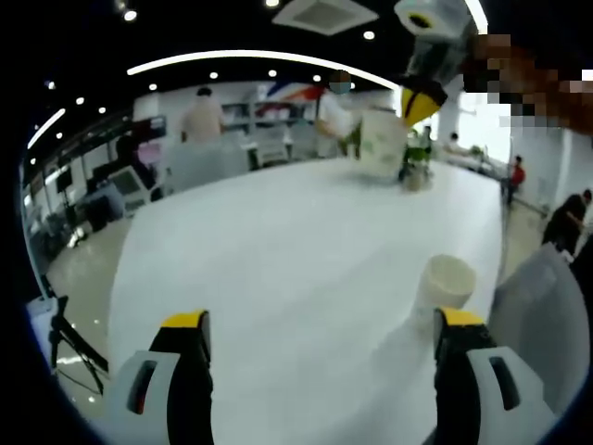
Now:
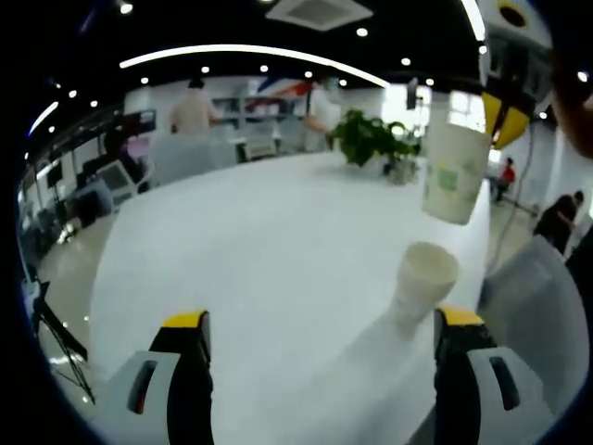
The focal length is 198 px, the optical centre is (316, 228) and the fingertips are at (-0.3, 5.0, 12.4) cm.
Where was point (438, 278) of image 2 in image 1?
[458, 290]
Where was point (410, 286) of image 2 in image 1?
[431, 295]
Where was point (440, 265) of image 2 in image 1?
[460, 278]
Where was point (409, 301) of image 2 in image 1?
[429, 310]
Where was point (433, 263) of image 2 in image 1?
[454, 276]
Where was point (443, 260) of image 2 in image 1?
[463, 273]
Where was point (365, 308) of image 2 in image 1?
[386, 317]
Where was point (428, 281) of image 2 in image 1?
[449, 292]
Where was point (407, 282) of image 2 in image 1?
[427, 292]
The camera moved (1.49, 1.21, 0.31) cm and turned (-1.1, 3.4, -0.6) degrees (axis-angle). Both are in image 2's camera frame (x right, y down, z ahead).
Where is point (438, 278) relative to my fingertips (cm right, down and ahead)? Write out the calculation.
Same point in image 1: (458, 290)
Lens distortion: too large to triangulate
Depth by eye ≈ 17.0 cm
Right of the camera ≈ 12.5 cm
Down from the camera ≈ 5.1 cm
From the fingertips = (right, down, depth) - fingertips = (12.5, 5.1, 17.0) - (-0.3, 5.0, 12.4) = (12.8, 0.1, 4.6) cm
Between the fingers? no
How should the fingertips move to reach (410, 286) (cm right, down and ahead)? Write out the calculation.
Same point in image 1: (431, 295)
Lens distortion: too large to triangulate
Depth by eye ≈ 18.6 cm
Right of the camera ≈ 10.0 cm
Down from the camera ≈ 6.1 cm
From the fingertips = (right, down, depth) - fingertips = (10.0, 6.1, 18.6) - (-0.3, 5.0, 12.4) = (10.3, 1.1, 6.2) cm
Between the fingers? no
